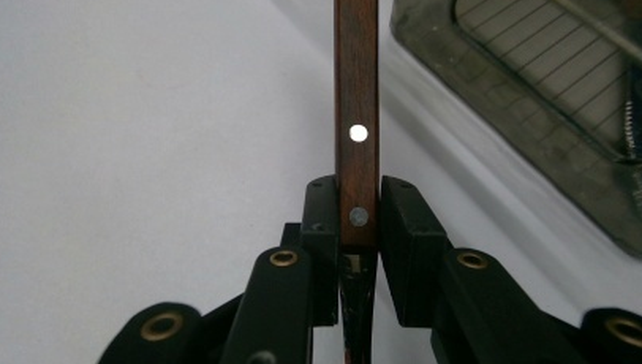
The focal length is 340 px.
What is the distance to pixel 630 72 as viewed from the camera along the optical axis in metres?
0.154

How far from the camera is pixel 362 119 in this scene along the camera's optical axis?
91 mm

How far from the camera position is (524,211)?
13.7 centimetres

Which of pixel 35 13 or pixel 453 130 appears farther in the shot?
pixel 35 13

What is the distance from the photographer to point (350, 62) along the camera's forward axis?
92 mm

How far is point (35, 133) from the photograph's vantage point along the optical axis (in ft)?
0.547

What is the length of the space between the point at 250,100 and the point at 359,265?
109 millimetres

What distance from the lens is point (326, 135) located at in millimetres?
156

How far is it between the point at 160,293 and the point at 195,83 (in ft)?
0.329

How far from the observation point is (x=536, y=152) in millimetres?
140

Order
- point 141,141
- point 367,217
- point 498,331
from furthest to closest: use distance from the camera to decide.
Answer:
1. point 141,141
2. point 367,217
3. point 498,331

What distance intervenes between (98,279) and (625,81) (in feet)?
0.793

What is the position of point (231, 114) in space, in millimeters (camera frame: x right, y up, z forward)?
(-42, 32, 163)

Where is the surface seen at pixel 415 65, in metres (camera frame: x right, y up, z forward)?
(0.046, 0.057, 0.167)

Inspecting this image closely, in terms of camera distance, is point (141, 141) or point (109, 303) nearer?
point (109, 303)

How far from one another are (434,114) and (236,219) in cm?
9.9

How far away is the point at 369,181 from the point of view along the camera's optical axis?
0.292 feet

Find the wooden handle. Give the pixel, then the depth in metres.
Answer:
[356,108], 0.091 metres
